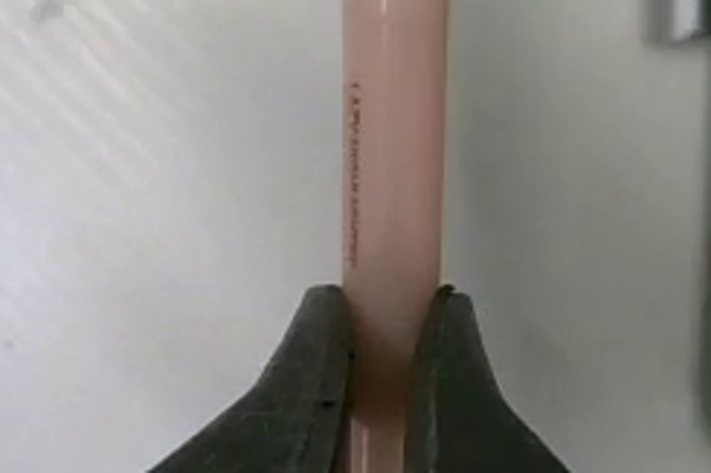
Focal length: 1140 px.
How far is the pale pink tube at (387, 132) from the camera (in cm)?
13.1
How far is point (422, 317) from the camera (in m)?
0.131
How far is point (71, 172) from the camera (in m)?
0.201
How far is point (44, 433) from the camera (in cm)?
20.8
